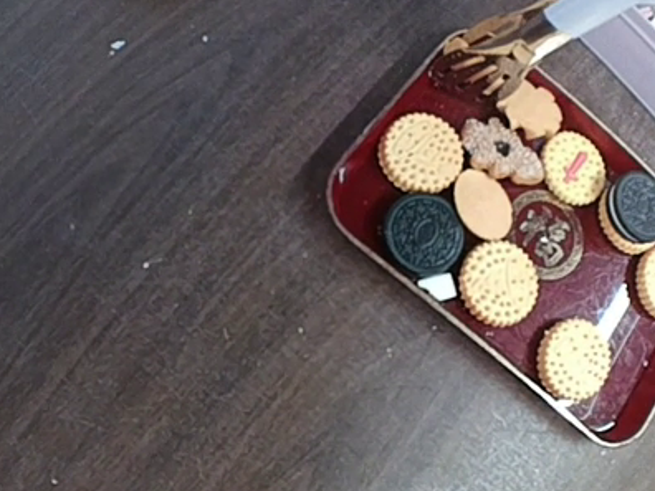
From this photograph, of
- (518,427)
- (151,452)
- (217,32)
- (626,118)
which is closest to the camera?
(151,452)

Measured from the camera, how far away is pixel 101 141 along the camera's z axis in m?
0.303

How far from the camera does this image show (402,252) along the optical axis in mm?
294

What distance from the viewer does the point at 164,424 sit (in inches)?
10.78

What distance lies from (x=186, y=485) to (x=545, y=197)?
0.266m

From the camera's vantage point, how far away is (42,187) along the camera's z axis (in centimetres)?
29.3

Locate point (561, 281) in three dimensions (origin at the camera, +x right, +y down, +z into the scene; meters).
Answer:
(0.141, 0.020, 0.316)

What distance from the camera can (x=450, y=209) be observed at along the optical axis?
302mm

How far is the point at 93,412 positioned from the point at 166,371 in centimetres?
4.7

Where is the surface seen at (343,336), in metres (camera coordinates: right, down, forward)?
(0.008, 0.049, 0.295)

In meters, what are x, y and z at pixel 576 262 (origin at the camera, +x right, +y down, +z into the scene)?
(0.153, 0.008, 0.319)

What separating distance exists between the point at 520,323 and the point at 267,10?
9.71 inches

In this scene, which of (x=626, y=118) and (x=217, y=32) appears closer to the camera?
(x=217, y=32)

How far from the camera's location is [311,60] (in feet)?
1.081

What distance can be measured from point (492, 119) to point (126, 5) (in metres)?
0.242

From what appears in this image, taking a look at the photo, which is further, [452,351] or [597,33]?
[597,33]

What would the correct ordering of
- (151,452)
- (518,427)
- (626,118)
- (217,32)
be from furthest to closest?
(626,118) > (217,32) > (518,427) > (151,452)

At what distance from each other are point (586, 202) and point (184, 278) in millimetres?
245

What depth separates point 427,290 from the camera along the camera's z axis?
0.300 meters

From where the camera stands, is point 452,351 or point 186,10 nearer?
point 452,351

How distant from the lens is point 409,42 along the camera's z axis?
34.1 cm

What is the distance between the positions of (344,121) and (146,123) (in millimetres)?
116

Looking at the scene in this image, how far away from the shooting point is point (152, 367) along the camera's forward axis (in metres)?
0.279
